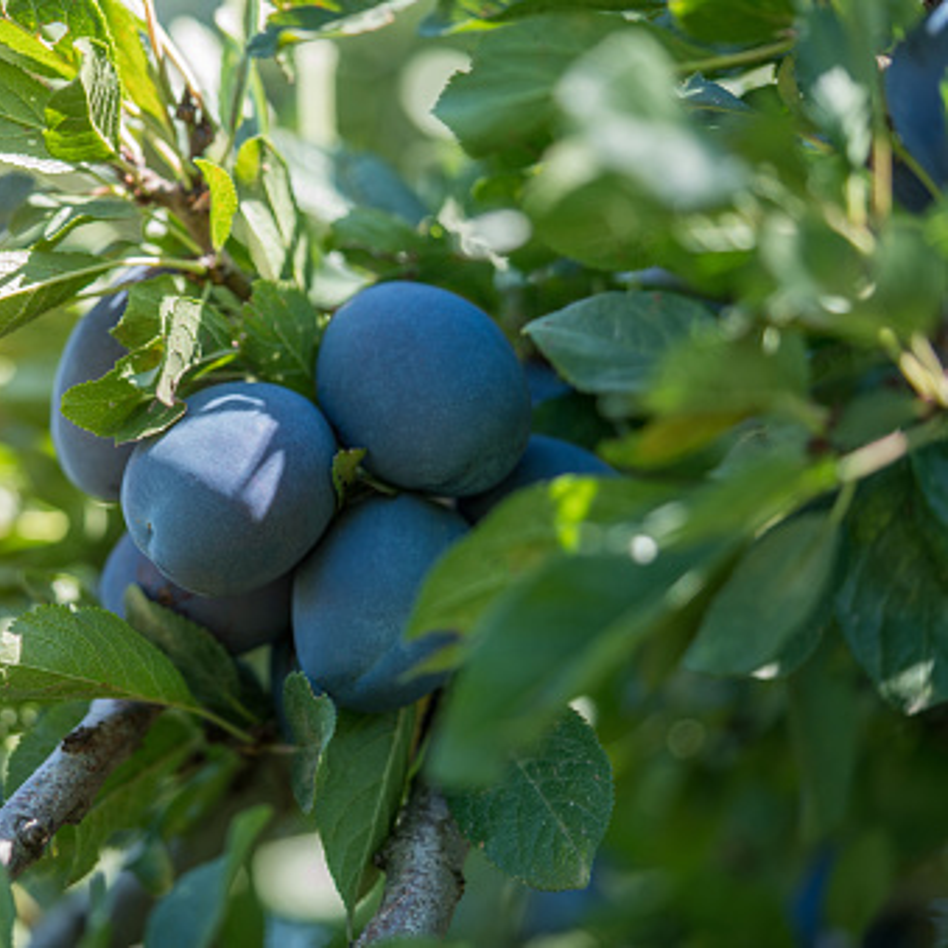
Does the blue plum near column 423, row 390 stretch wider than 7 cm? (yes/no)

No.

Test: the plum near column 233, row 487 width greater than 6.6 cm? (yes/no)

No.

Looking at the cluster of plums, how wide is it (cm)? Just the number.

9.4

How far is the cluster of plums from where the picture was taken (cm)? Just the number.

36.1

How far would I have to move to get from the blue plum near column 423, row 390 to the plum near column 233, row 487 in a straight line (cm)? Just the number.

4.2

